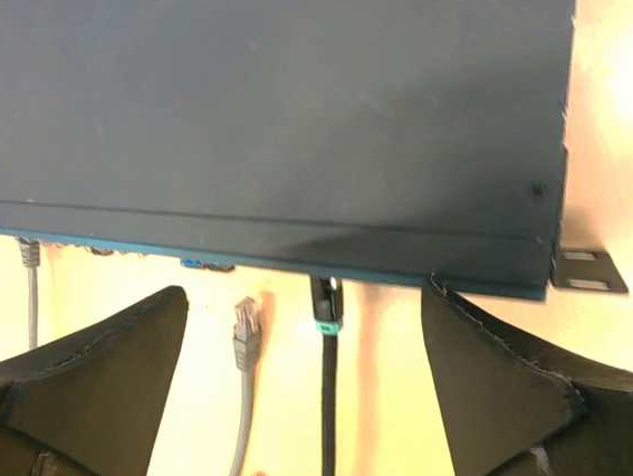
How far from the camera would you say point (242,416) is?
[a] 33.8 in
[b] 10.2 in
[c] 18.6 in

b

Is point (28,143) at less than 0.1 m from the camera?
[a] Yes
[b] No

b

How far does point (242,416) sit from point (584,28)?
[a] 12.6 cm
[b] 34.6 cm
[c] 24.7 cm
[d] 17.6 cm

c

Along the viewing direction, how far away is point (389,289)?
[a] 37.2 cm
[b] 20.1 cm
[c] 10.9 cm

b

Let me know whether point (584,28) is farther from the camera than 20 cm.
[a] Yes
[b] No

b

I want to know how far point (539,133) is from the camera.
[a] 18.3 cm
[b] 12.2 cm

b

